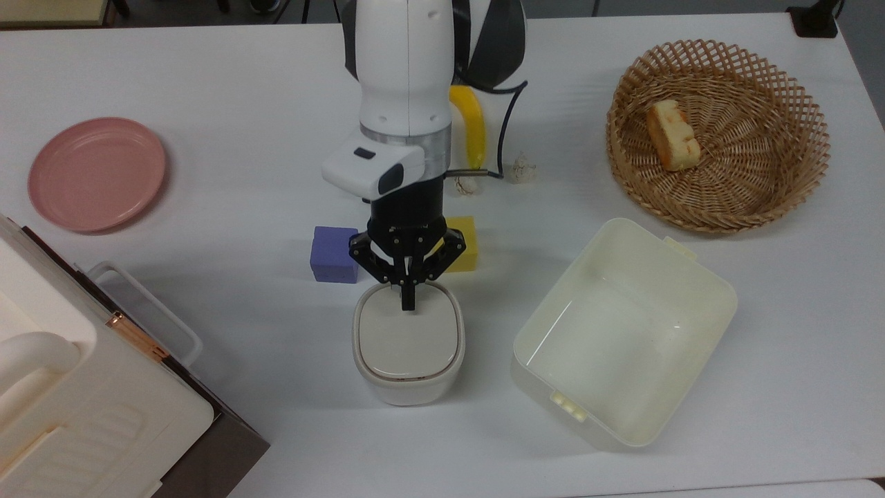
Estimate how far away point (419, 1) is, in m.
0.492
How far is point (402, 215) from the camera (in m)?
0.601
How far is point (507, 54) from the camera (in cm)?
60.0
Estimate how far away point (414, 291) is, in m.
0.694
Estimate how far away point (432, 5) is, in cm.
49.7
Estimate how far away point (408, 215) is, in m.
0.601
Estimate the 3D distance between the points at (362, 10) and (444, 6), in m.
0.068
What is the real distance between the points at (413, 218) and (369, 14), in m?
0.193
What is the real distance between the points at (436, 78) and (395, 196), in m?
0.120
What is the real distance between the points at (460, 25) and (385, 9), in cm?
11.3
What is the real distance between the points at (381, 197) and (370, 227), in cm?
5.0
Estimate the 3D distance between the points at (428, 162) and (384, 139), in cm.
4.6
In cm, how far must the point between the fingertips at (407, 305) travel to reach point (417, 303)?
1.5
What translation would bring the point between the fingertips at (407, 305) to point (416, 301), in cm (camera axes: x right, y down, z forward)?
1.1, -0.5, -1.0
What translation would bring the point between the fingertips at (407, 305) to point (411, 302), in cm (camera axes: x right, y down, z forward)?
0.6, -0.5, -1.6
